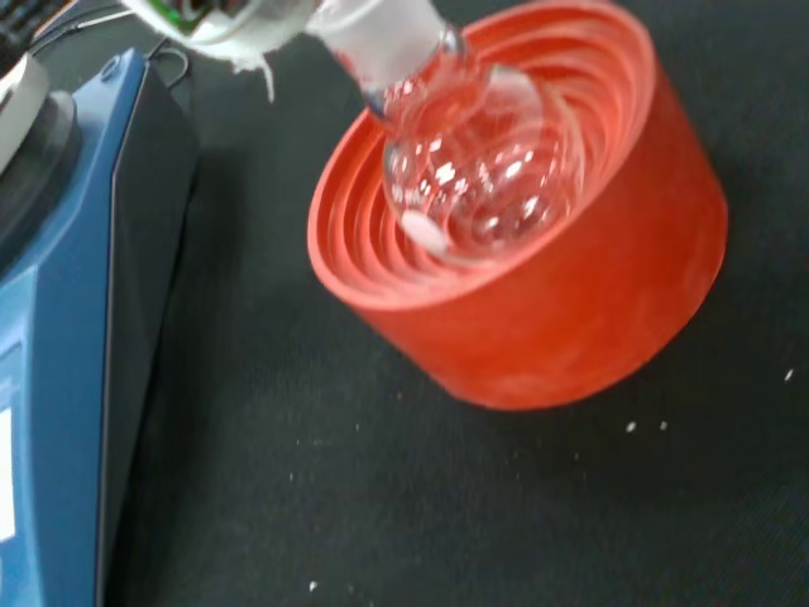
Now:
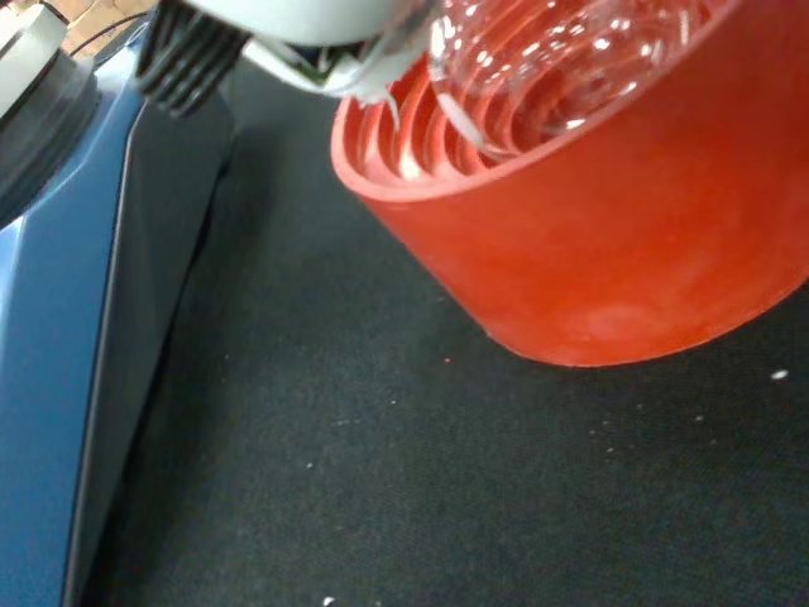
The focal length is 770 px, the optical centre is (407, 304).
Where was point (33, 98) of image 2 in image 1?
[28, 145]
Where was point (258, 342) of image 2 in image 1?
[239, 364]
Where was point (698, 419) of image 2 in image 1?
[575, 456]
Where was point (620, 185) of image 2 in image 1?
[520, 307]
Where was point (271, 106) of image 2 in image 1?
[233, 127]
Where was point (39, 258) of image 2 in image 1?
[52, 301]
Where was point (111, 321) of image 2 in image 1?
[113, 349]
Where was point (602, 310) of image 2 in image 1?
[511, 377]
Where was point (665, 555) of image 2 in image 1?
[550, 554]
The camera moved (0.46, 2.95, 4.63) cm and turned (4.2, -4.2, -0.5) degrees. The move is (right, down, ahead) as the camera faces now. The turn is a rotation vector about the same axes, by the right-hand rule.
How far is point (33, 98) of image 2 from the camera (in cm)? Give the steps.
Match in image 1: (28, 145)
Lens distortion: small
Without the rotation = (28, 145) rotated by (-4.2, 4.2, 0.5) degrees = (101, 204)
Disparity in y = 204 - 98 = 106 px
Pixels from centre = 204 - 304 = -100 px
Depth = (focal length × move down - pixels from centre × move ahead) / disparity = (770 × 2.95 - (-100) × 4.63) / 106 = (2271.5 - (-463)) / 106 = 2734.5 / 106 = 25.8 cm
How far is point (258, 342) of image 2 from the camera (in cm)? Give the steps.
Match in image 1: (239, 364)
Lens distortion: small
Without the rotation = (239, 364) rotated by (-4.2, 4.2, 0.5) degrees = (295, 419)
Disparity in y = 419 - 342 = 77 px
Pixels from centre = 419 - 304 = 115 px
Depth = (focal length × move down - pixels from centre × move ahead) / disparity = (770 × 2.95 - 115 × 4.63) / 77 = (2271.5 - 532.45) / 77 = 1739.05 / 77 = 22.6 cm
